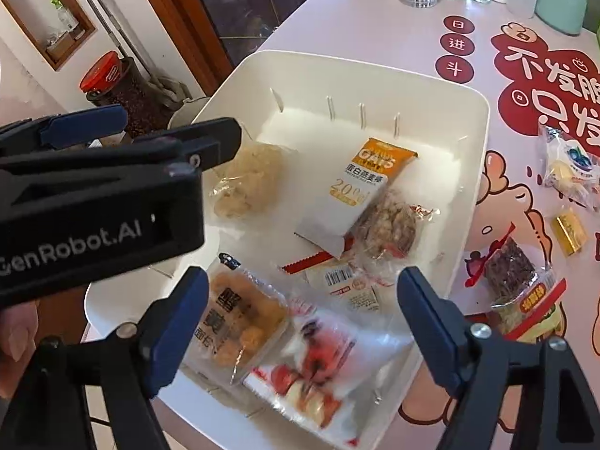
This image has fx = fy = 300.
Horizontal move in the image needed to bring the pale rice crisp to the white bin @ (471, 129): right.
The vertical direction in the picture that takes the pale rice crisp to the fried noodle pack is down.
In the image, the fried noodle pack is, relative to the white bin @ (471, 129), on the left.
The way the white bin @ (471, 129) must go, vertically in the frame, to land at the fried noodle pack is down.
